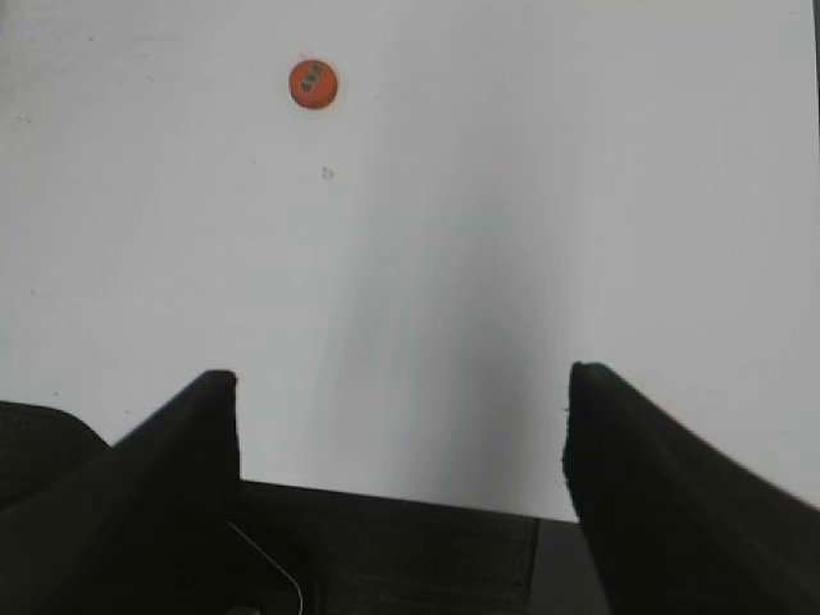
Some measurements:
1. Measure how far the orange cap is from the gripper's fingertips. Measure in cm.
About 30.3 cm straight-line.
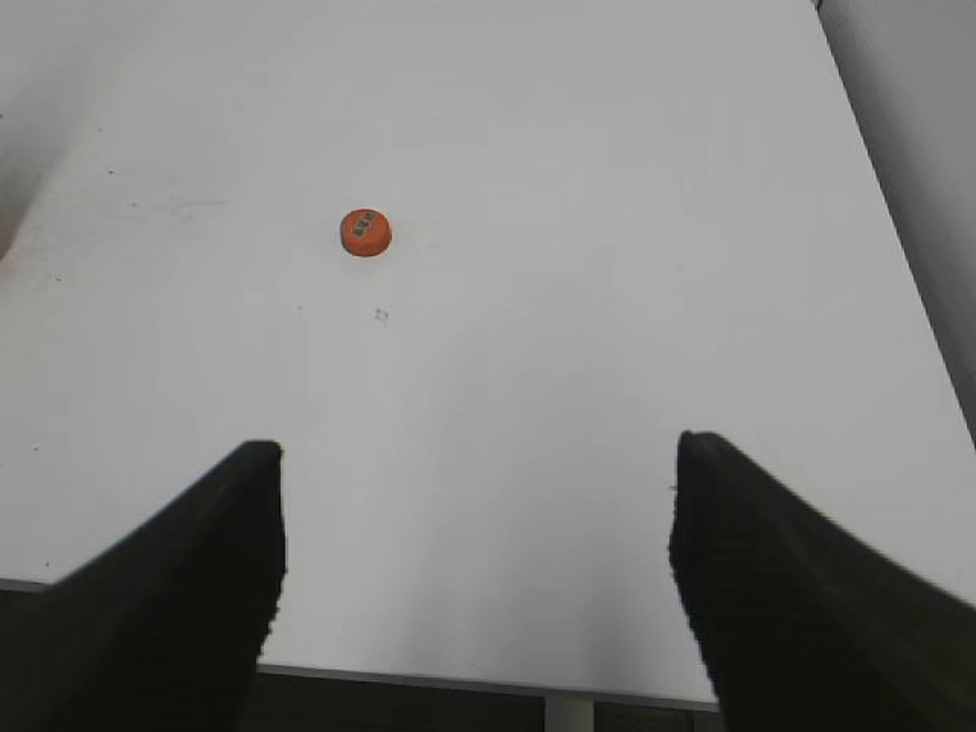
2. Measure how far the orange cap is from the gripper's fingertips. Measure in cm.
About 32.4 cm straight-line.
